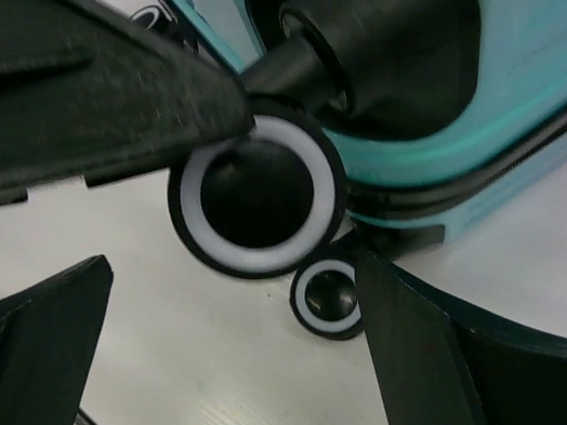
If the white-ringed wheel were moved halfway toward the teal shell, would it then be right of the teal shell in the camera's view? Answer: No
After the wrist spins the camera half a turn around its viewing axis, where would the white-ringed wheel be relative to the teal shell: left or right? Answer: Right
